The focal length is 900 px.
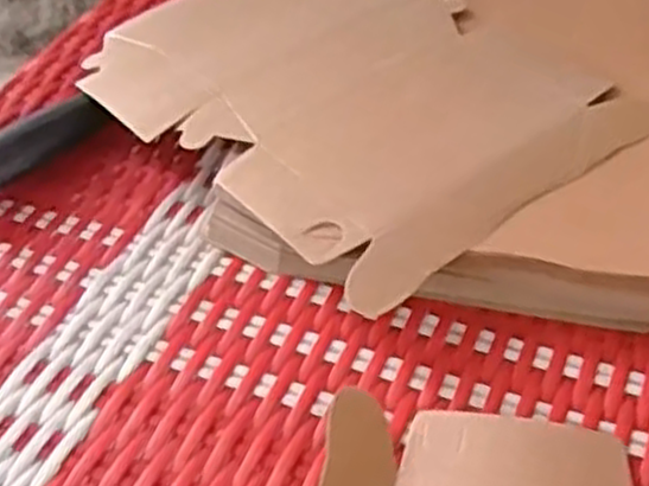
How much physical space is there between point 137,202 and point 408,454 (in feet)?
0.668

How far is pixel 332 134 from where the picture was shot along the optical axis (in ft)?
1.510

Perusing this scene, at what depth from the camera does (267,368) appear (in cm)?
39.0

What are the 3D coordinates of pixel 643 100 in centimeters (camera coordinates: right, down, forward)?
(16.5, -7.4, 45.9)

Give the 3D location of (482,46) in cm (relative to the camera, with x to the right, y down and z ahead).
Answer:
(8.9, -11.1, 50.5)

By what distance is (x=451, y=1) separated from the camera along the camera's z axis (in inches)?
21.14

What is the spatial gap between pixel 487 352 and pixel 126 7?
1.208 ft

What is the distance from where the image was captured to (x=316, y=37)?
0.533m

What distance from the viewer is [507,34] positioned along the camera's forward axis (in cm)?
50.8

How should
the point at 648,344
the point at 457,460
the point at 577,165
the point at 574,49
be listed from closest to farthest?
the point at 457,460 < the point at 648,344 < the point at 577,165 < the point at 574,49

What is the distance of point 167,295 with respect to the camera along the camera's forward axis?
16.69 inches

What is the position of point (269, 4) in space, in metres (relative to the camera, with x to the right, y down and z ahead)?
(-0.034, -0.150, 0.570)

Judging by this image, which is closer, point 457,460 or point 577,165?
point 457,460

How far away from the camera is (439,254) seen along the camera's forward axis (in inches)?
15.55

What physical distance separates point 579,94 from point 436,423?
20.2cm

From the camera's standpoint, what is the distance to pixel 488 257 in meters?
0.392

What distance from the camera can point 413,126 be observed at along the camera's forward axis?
0.460 meters

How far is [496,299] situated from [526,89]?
0.137 m

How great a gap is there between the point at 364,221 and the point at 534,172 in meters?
0.088

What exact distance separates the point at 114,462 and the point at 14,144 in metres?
0.205

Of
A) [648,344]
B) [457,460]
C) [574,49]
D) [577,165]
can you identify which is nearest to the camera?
[457,460]

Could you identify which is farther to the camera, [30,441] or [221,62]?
[221,62]

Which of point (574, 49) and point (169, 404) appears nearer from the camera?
point (169, 404)
